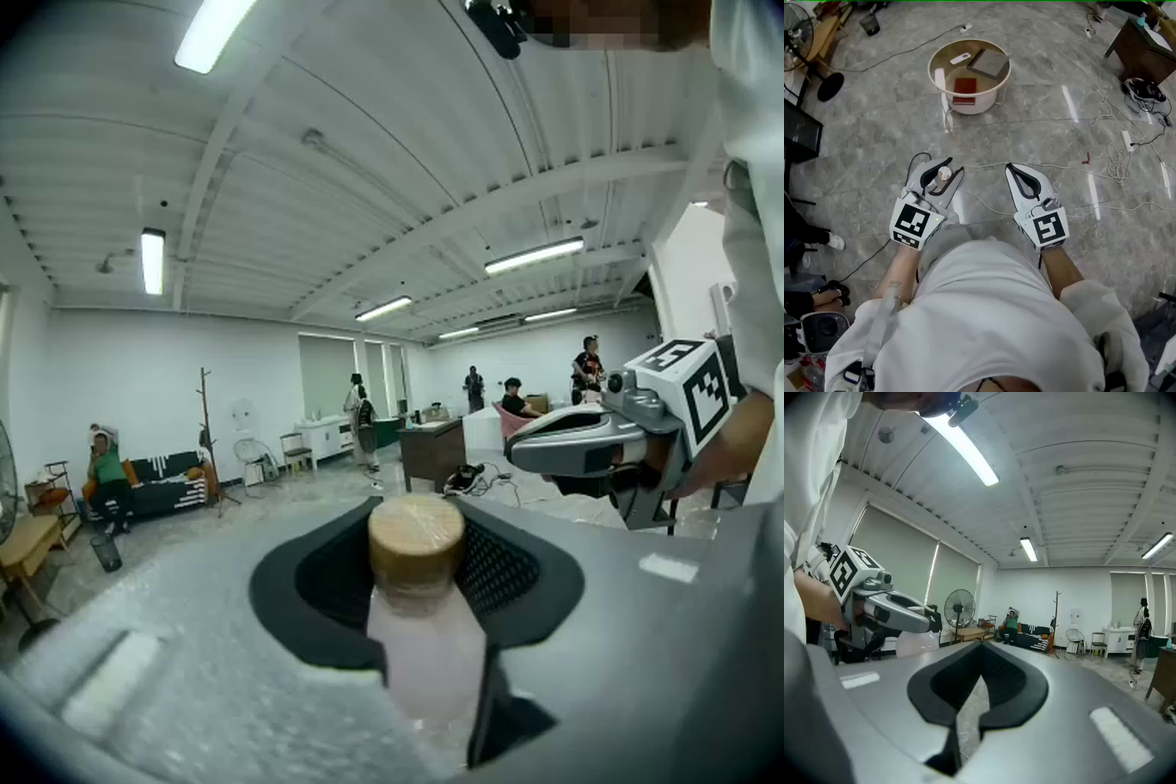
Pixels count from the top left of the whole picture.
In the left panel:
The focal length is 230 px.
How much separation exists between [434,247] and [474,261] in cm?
71.1

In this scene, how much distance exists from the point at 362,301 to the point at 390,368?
217.6cm

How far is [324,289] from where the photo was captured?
325.1cm

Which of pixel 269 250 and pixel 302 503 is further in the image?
pixel 302 503

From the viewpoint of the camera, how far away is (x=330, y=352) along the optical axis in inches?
194.86

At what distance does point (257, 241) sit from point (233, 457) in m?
3.136

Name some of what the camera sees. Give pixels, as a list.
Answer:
- tan round cap (417, 538)
- small pale pink bottle (429, 643)

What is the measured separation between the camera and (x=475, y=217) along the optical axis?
1.709m

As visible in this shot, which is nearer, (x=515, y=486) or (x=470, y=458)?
(x=515, y=486)

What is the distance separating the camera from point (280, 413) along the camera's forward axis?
396.7 cm

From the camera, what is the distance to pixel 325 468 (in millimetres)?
4007

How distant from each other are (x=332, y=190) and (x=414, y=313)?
3221mm

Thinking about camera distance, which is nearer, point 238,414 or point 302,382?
point 238,414

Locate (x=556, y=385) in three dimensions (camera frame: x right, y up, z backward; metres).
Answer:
(4.118, 0.166, -5.000)

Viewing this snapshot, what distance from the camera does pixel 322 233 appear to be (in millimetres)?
2076

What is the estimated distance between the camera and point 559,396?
4.973 meters

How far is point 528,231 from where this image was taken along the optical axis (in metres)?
2.106

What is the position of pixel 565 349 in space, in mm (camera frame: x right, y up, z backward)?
(4284, 1044, -4795)
